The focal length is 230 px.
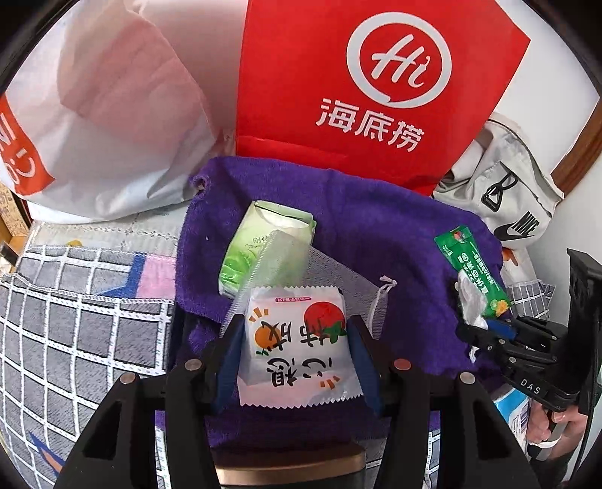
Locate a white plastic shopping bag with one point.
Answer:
(94, 124)

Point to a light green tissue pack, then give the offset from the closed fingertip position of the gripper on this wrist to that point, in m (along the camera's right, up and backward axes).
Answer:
(263, 237), offset (-0.022, 0.051, -0.023)

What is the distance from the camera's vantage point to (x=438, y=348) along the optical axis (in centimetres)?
17.5

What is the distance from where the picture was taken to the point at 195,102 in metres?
0.14

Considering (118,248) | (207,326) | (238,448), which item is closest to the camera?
(238,448)

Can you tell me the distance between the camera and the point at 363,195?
0.21 m

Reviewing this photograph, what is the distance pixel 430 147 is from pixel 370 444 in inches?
10.35

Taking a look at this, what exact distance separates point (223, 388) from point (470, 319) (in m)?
0.21

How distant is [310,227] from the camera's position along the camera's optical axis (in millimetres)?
169

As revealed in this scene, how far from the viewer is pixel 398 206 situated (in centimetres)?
22.2

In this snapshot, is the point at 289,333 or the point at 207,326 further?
the point at 207,326

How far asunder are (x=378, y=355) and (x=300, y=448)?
2.75 inches

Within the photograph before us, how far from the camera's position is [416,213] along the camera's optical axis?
22.9 centimetres

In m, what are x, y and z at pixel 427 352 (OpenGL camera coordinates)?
(0.115, -0.081, -0.171)

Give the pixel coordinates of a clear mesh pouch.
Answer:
[297,260]

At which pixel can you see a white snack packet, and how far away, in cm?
(297, 346), 10.1 cm

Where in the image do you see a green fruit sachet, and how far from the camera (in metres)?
(474, 271), 0.217 metres

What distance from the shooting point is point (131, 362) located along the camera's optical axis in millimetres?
121

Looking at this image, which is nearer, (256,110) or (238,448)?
(238,448)

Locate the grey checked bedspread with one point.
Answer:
[75,331]

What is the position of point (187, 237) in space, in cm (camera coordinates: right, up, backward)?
(-7.0, 1.5, -13.7)

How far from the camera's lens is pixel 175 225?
0.590 feet

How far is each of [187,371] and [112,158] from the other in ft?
0.45
